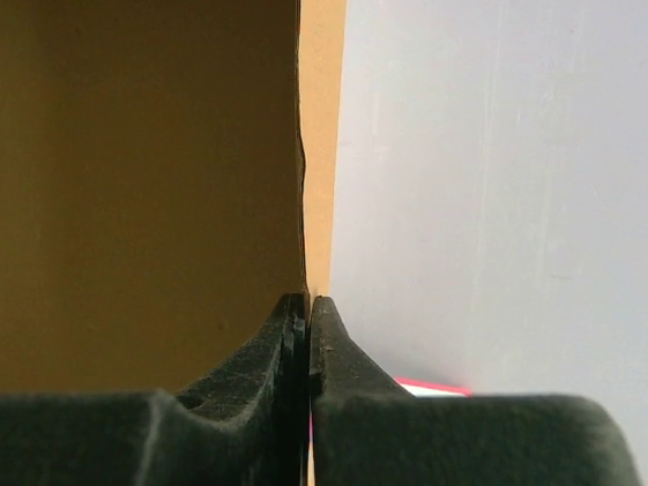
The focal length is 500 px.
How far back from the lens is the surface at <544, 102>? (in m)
0.518 m
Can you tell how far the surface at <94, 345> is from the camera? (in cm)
20.6 cm
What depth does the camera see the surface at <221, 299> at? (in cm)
19.1 cm
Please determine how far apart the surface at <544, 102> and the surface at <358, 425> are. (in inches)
22.0 in
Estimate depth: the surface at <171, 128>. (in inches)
7.5 in
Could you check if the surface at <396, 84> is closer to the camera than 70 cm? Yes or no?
yes
